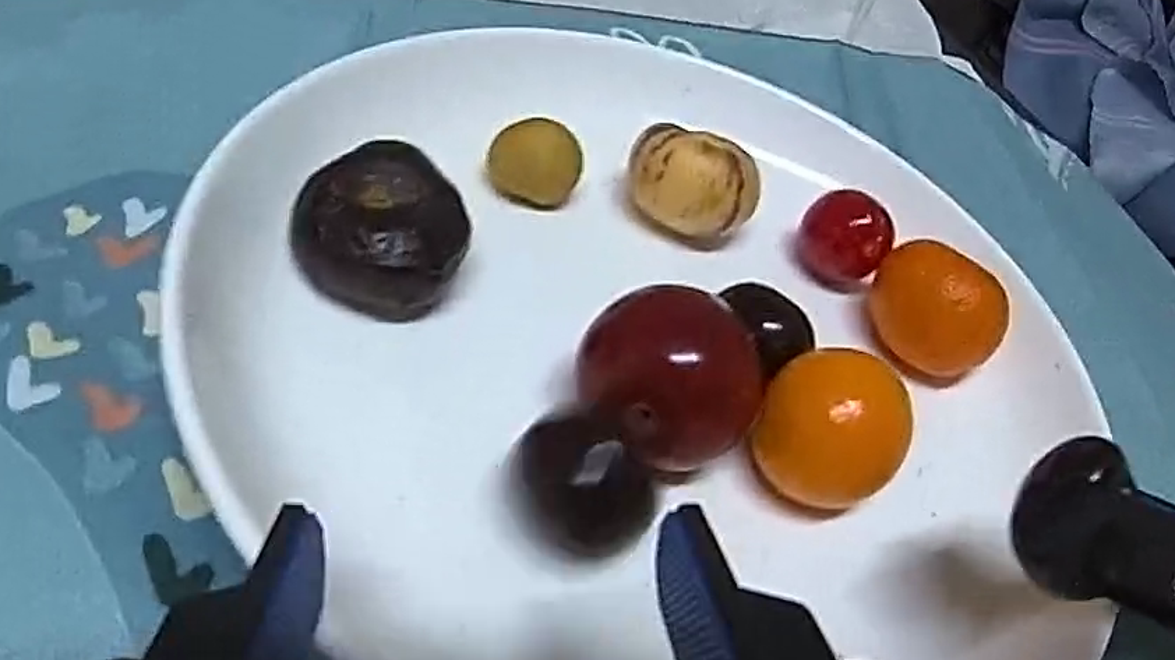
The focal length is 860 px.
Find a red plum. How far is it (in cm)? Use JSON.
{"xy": [670, 376], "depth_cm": 17.5}
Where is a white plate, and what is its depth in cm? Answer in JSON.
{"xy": [405, 536], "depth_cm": 16.9}
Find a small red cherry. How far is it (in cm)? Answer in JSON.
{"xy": [844, 236], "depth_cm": 24.6}
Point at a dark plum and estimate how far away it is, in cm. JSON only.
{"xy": [582, 487], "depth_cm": 15.9}
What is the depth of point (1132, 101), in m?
0.755
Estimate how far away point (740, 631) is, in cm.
8.6
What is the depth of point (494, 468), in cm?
18.8
